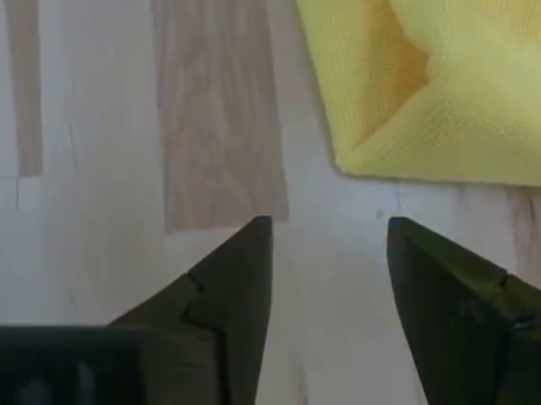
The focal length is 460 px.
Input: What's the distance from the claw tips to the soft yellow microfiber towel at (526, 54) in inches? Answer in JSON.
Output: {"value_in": 4.4}
